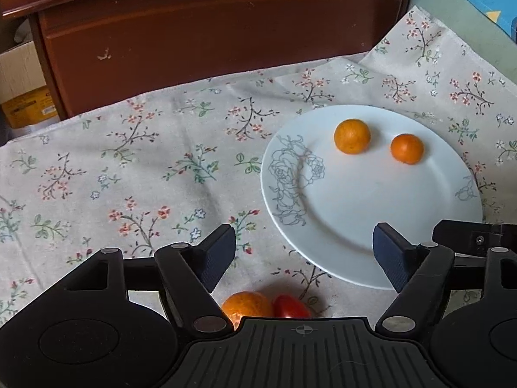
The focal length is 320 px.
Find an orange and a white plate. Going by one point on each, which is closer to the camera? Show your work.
Orange: pixel (351, 137), depth ≈ 30.0 cm
White plate: pixel (327, 200), depth ≈ 26.6 cm
Comparison: 26.6 < 30.0
Answer: white plate
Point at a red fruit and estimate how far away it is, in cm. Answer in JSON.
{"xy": [286, 307], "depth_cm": 18.7}
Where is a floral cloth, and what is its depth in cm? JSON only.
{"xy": [140, 174], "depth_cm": 25.9}
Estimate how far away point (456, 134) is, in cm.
35.4
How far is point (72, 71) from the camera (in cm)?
25.5
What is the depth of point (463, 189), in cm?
28.3
